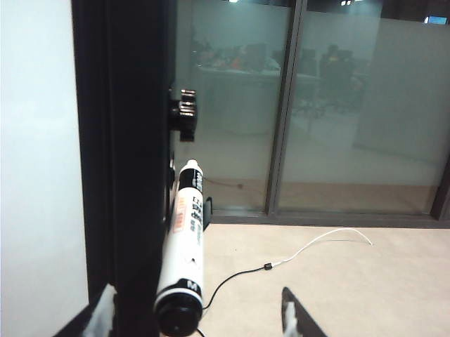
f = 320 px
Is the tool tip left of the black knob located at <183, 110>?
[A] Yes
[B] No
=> B
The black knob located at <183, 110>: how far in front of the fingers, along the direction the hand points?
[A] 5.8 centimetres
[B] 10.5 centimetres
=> A
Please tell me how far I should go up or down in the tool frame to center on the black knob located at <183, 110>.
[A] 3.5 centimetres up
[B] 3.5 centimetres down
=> A
